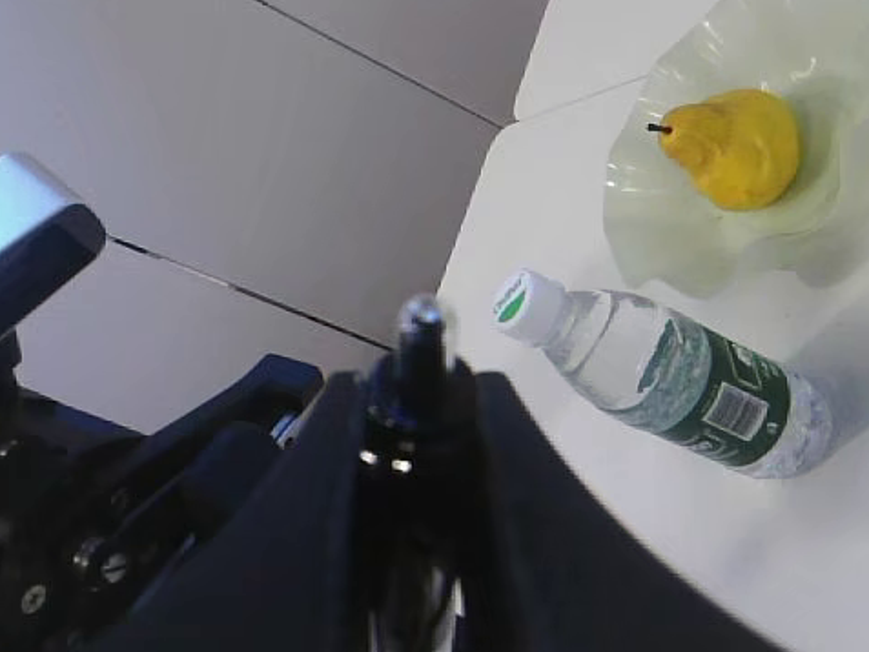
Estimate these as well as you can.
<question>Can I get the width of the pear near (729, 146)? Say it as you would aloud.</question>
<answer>seven centimetres</answer>
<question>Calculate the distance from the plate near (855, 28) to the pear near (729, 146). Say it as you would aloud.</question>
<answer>ten centimetres</answer>
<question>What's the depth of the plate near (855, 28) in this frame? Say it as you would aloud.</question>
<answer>fifty-one centimetres</answer>
